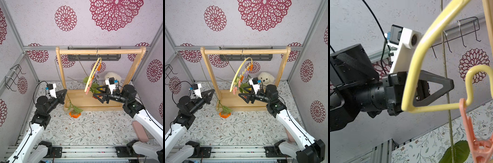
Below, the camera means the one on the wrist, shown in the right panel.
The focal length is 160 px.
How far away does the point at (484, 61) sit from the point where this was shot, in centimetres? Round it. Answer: 75cm
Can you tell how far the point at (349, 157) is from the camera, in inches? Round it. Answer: 34in
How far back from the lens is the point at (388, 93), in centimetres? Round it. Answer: 28cm
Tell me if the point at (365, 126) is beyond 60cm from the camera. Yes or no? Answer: yes
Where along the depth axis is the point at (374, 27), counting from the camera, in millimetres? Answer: 684mm
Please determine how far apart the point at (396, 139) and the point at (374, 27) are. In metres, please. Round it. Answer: 0.49m
